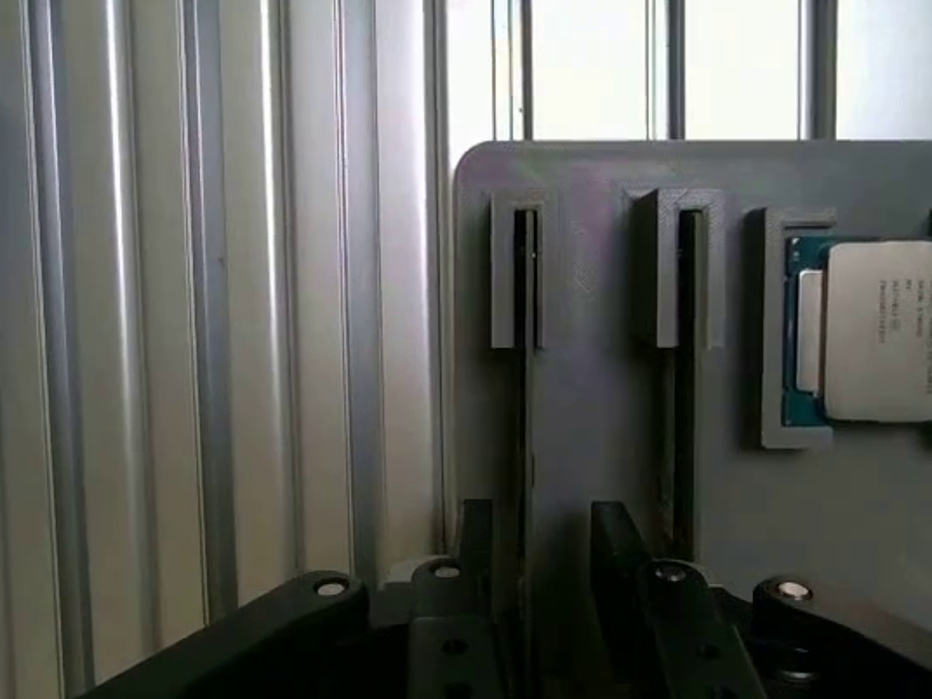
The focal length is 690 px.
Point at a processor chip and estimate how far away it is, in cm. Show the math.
Pixel: (903, 299)
Opposite edges: (905, 242), (905, 421)
Size in the image = 421 - 242 = 179 px
Real size: about 4.3 cm
Distance = focal length * real size / size in the image = 690 * 4.3 / 179 = 16.6 cm
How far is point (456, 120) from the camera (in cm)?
18.1
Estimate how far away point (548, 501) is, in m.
0.177
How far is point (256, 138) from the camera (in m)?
0.183
